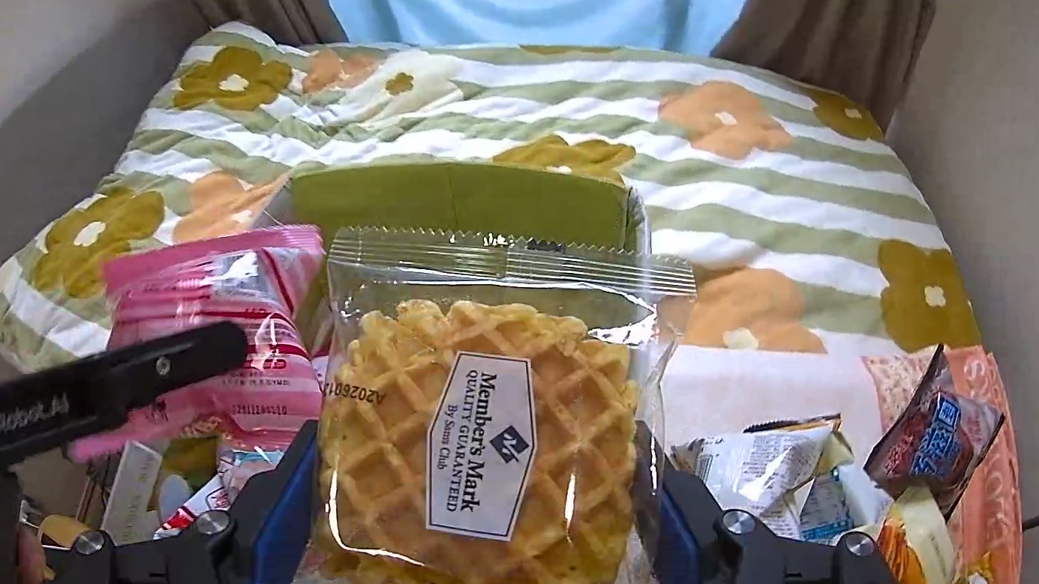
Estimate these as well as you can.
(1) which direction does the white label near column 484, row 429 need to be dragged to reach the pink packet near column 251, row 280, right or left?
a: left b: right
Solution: a
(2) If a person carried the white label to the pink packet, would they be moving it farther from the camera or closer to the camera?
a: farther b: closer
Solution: a
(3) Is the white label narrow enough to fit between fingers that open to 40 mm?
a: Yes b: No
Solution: a
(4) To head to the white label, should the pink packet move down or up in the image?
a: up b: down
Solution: b
